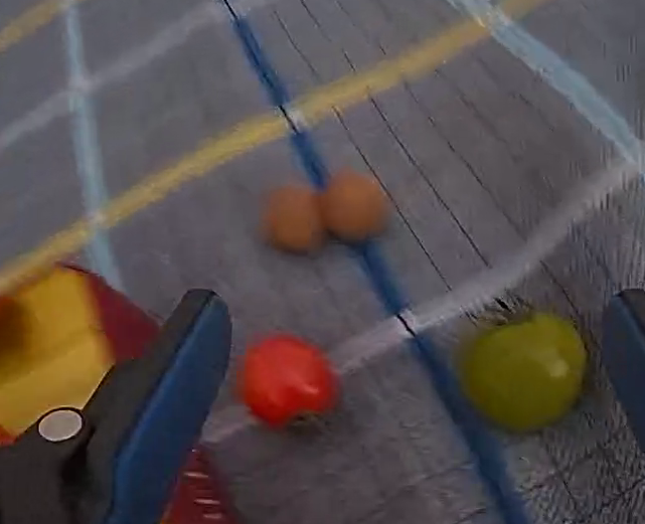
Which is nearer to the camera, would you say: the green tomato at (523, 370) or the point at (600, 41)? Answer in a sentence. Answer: Of the green tomato at (523, 370) and the point at (600, 41), the lower depth value goes to the green tomato at (523, 370).
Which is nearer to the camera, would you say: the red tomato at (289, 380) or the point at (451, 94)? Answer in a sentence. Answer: Of the red tomato at (289, 380) and the point at (451, 94), the lower depth value goes to the red tomato at (289, 380).
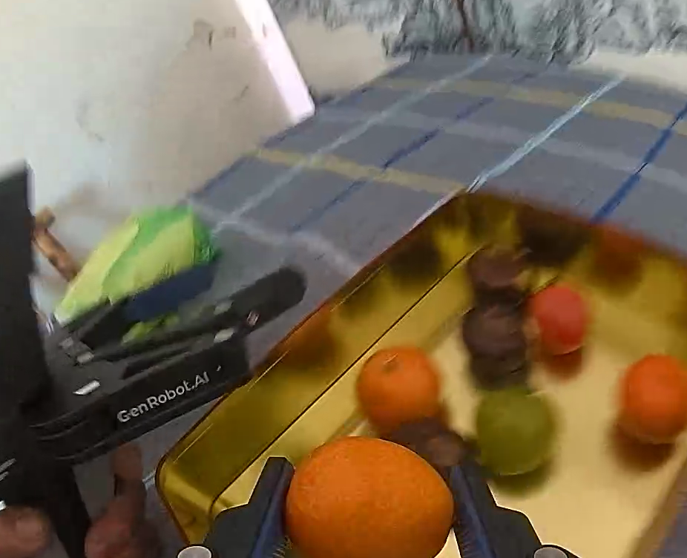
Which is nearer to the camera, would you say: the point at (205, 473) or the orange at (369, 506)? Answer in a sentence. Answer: Of the point at (205, 473) and the orange at (369, 506), the lower depth value goes to the orange at (369, 506).
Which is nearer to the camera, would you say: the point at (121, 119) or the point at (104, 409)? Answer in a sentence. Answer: Of the point at (121, 119) and the point at (104, 409), the lower depth value goes to the point at (104, 409).
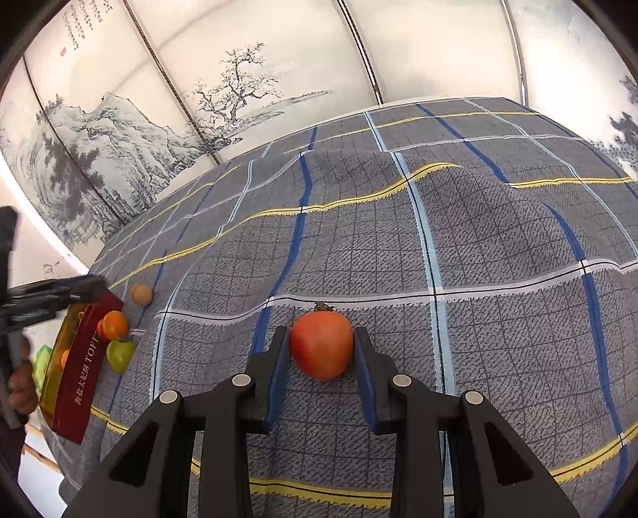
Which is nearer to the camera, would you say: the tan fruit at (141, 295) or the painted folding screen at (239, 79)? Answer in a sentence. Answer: Of the tan fruit at (141, 295) and the painted folding screen at (239, 79), the lower depth value goes to the tan fruit.
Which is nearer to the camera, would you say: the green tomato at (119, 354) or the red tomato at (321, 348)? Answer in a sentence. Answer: Of the green tomato at (119, 354) and the red tomato at (321, 348), the lower depth value goes to the red tomato.
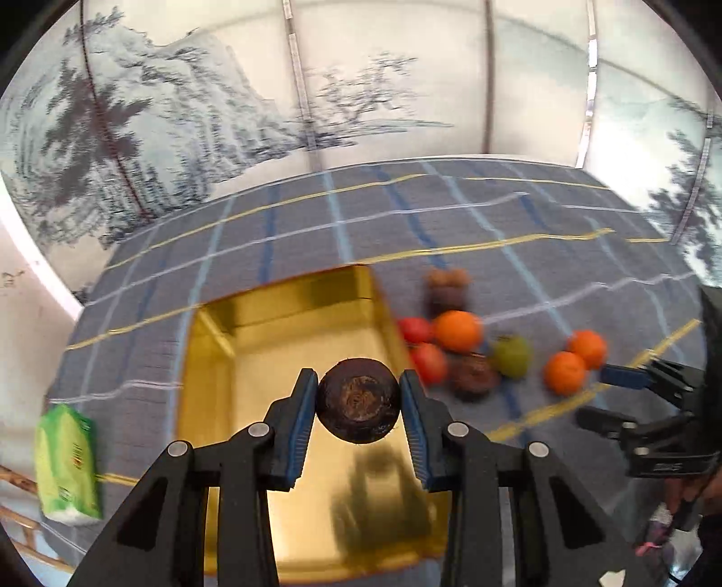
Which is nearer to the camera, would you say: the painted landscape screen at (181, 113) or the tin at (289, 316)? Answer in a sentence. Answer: Of the painted landscape screen at (181, 113) and the tin at (289, 316), the lower depth value goes to the tin.
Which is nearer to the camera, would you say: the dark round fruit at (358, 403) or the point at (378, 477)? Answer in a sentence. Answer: Of the dark round fruit at (358, 403) and the point at (378, 477), the lower depth value goes to the dark round fruit at (358, 403).
